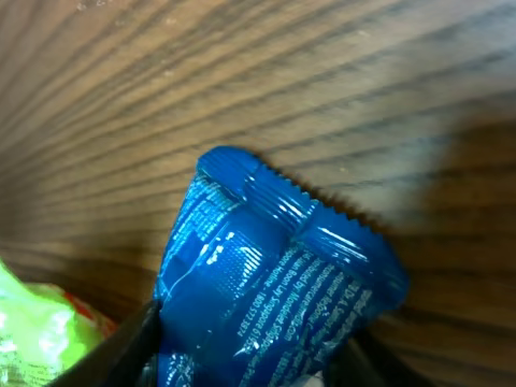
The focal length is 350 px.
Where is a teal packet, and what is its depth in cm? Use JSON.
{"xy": [282, 274], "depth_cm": 7.7}
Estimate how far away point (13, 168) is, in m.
0.188
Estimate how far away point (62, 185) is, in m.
0.164
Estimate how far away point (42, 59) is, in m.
0.160
